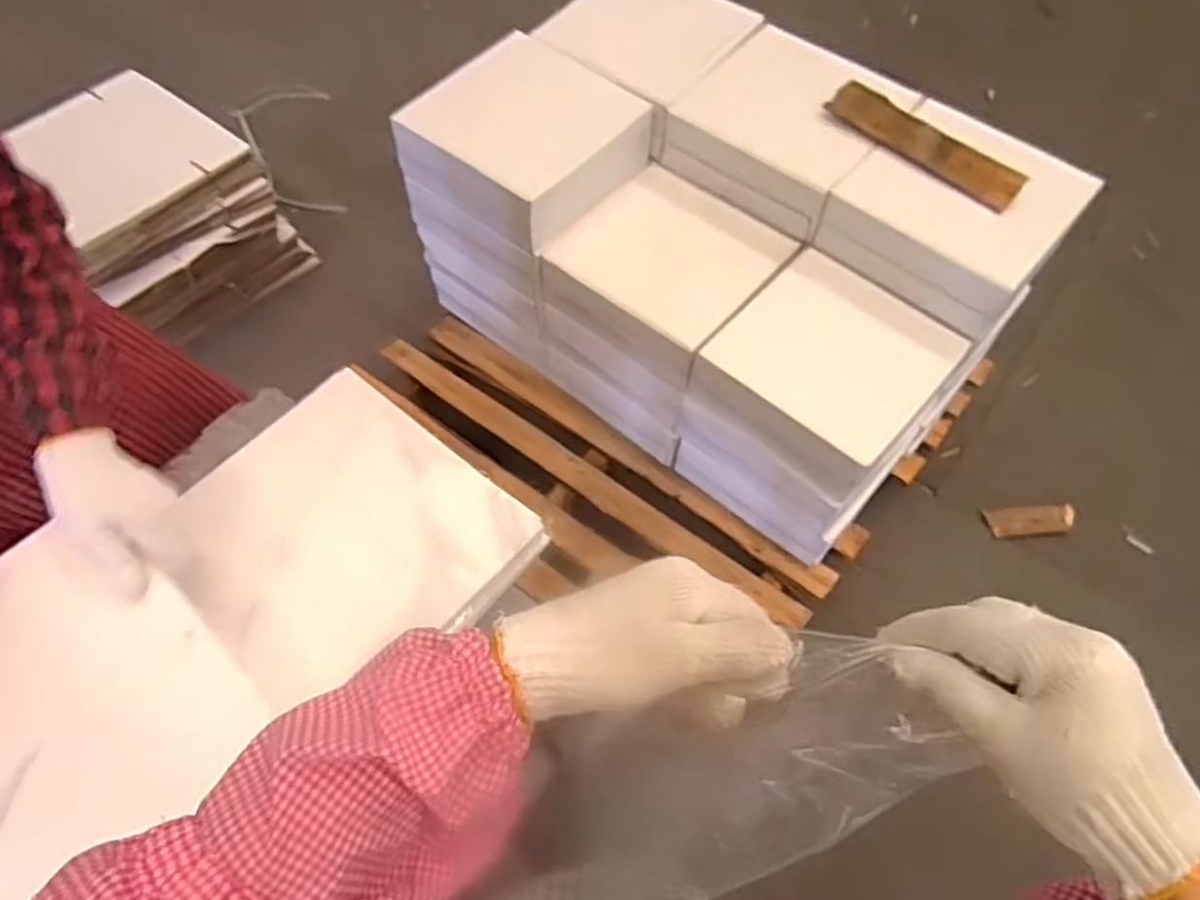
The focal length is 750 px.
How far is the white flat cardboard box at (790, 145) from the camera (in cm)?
128.9
